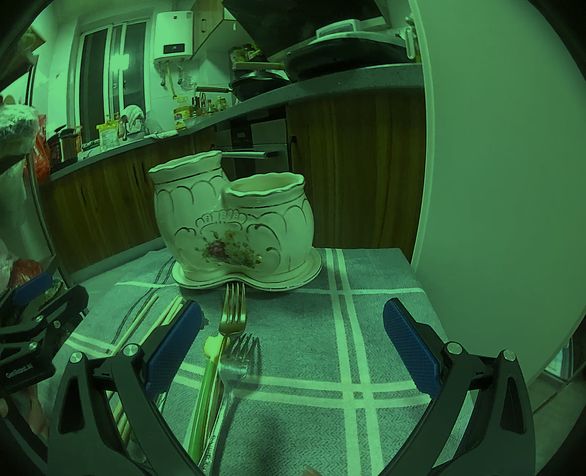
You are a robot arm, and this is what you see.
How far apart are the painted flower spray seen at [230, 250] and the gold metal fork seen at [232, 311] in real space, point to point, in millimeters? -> 63mm
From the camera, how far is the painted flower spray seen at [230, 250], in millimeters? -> 216mm
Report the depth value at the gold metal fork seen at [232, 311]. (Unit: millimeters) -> 219mm
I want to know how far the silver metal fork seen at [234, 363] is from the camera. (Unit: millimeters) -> 161mm
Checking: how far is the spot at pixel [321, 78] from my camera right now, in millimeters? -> 387mm
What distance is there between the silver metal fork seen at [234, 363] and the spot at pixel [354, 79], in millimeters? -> 468mm
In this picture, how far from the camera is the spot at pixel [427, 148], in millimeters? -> 226mm
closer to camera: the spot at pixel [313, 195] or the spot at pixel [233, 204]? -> the spot at pixel [233, 204]
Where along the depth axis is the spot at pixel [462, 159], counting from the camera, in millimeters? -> 185mm
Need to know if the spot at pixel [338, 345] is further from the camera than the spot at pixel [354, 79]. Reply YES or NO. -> NO
